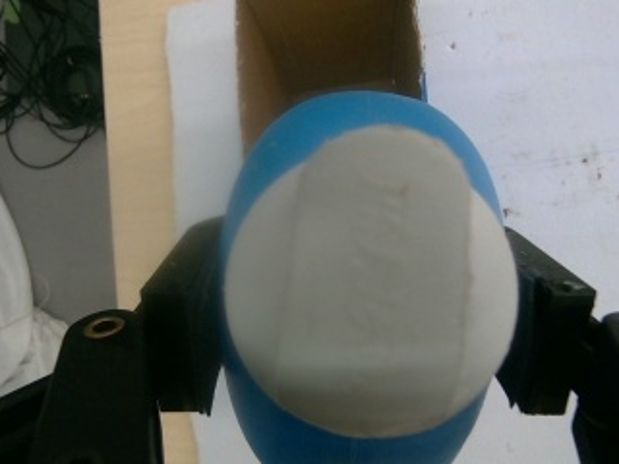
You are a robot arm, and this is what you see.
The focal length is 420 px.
(1) Say which is nearer to the lens: the bottle seen at <368, 290> or the surface at <62, 321>.
(A) the surface at <62, 321>
(B) the bottle seen at <368, 290>
Solution: (B)
(2) what depth is the surface at <223, 153> at
(A) 412 millimeters
(B) 578 millimeters
Solution: (A)
(3) At what distance from the camera does the surface at <95, 74> appear?
(A) 634 millimeters
(B) 360 millimeters
(C) 1117 millimeters
(D) 1968 millimeters
Solution: (C)
